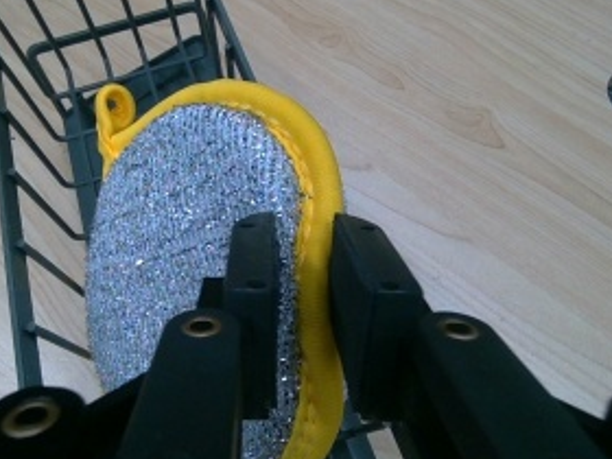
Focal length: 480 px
In the real scene, the round scrubber located at x=195, y=248 and pixel x=210, y=280 are separated by 2.3 cm, point to point.
Measured from the camera, the round scrubber located at x=195, y=248 is 11.3 cm away.
In this image, the depth of pixel x=180, y=420 is roughly 5.3 cm.
The estimated depth of pixel x=283, y=169 from the camera is 10.3 cm.
From where the picture was taken, pixel x=438, y=370 is about 6.6 cm away.
The distance of pixel x=103, y=230 from pixel x=283, y=169 is about 7.1 cm.
The distance of pixel x=473, y=147 from pixel x=180, y=420 is about 25.7 cm.
